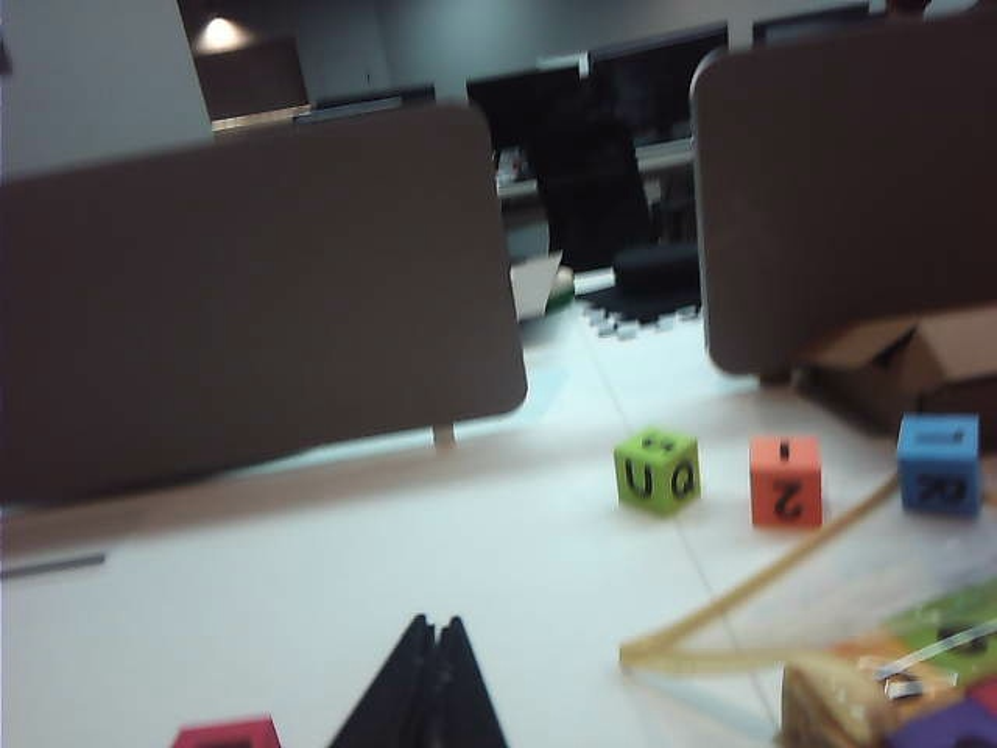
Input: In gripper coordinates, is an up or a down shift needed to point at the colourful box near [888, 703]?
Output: down
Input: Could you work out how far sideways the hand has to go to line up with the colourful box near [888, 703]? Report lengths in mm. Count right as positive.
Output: 168
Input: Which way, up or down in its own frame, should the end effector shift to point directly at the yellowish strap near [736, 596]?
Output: down
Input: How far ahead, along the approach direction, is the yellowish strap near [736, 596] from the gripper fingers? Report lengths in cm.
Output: 27.0
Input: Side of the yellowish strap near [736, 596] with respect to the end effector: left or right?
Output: right
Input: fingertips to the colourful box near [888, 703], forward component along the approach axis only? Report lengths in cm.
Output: 12.4
